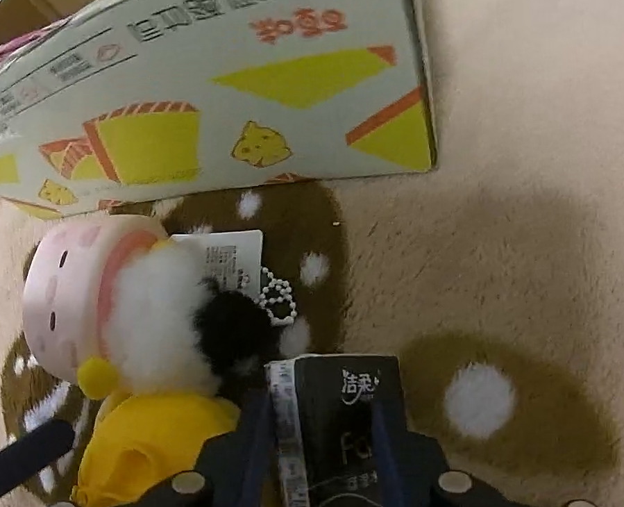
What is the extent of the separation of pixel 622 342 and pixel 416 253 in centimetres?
8.7

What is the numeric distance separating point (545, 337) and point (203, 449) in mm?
118

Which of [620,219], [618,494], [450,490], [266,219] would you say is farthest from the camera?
[266,219]

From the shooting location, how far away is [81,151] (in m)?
0.16

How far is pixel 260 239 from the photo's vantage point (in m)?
0.18

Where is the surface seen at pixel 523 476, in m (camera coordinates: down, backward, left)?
(0.076, -0.121, -0.074)

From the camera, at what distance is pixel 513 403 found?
0.430 ft

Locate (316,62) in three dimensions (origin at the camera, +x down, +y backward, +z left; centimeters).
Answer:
(-5.5, -11.6, -0.1)

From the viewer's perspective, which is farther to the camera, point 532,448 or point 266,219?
point 266,219

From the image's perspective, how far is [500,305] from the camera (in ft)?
0.47

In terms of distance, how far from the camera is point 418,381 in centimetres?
14.5

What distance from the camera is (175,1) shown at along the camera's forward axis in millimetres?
93

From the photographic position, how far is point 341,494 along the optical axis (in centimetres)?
10.7

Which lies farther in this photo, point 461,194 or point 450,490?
point 461,194

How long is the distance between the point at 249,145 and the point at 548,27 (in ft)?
0.55

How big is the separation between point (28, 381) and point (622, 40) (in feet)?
1.28

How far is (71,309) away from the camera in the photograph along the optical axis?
5.84 inches

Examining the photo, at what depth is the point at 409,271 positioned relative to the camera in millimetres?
158

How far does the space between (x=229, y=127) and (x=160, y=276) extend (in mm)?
58

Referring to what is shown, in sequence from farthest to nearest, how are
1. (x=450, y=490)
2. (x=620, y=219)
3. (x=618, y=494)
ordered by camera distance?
1. (x=620, y=219)
2. (x=618, y=494)
3. (x=450, y=490)

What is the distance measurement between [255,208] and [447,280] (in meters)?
0.09

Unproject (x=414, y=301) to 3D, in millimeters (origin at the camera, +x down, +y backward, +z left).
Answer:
(17, -154, -38)

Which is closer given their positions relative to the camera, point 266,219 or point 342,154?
point 342,154
